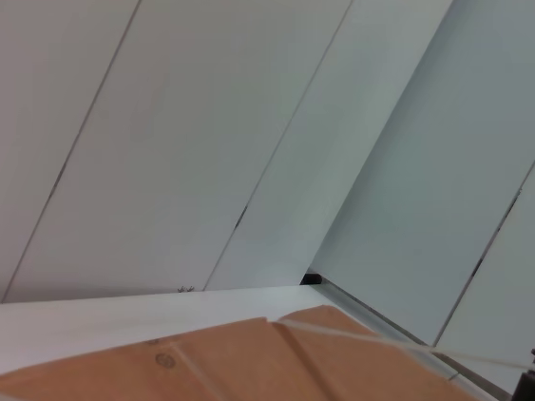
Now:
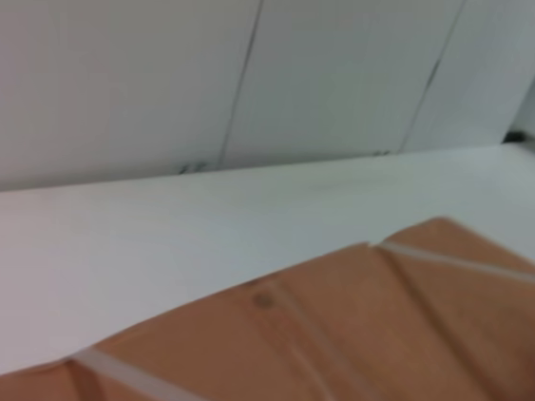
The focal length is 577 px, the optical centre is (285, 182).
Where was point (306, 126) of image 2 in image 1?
[109, 260]
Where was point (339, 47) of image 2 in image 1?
[151, 188]
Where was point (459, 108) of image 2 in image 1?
[263, 250]
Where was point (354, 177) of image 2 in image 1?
[154, 314]
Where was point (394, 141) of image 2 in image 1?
[199, 278]
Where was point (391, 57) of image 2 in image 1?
[202, 201]
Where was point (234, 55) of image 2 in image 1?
[38, 187]
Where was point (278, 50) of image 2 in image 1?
[88, 186]
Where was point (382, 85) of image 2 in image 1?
[191, 226]
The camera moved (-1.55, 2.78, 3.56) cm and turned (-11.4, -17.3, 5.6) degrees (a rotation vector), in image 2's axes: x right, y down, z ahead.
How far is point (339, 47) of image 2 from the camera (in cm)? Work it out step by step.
Match in image 1: (151, 188)
Lens distortion: small
With the camera's turn undone = (151, 188) rotated by (11.4, 17.3, -5.6) degrees = (323, 77)
Parallax in y = 77 - 47 = 30 px
Pixels from centre = 77 - 182 = -105 px
Depth = (focal length · move down - pixels from centre · move ahead) / parallax = (577 · 2.78 - (-105) · 3.56) / 30 = (1604.06 - (-373.8)) / 30 = 1977.86 / 30 = 65.9 cm
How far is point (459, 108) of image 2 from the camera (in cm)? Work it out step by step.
Match in image 1: (263, 250)
Lens distortion: small
With the camera's turn undone = (263, 250) rotated by (11.4, 17.3, -5.6) degrees = (442, 128)
Parallax in y = 128 - 108 = 20 px
Pixels from centre = 128 - 182 = -54 px
Depth = (focal length · move down - pixels from centre · move ahead) / parallax = (577 · 2.78 - (-54) · 3.56) / 20 = (1604.06 - (-192.24)) / 20 = 1796.3 / 20 = 89.8 cm
